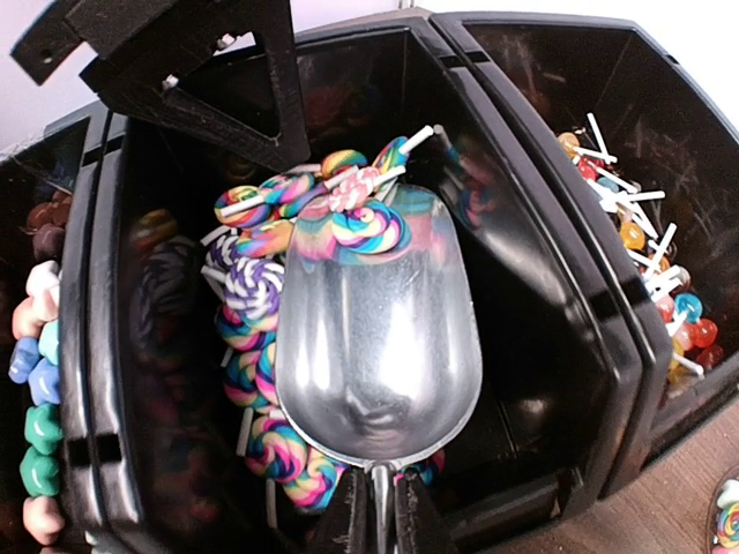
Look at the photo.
By my estimate, the spot at pixel 150,312 is 97 millimeters from the camera.
Measured from the camera, the spot at pixel 706,345 is 131 millimeters away.
The camera is separated from the spot at pixel 278,92 by 119 millimeters.
The range from the camera to the spot at pixel 404,272 is 119 millimeters.
The spot at pixel 271,435 is at a depth of 124 millimeters.
Of the spot at pixel 643,241 and the spot at pixel 529,159, the one nearer the lens is the spot at pixel 529,159.
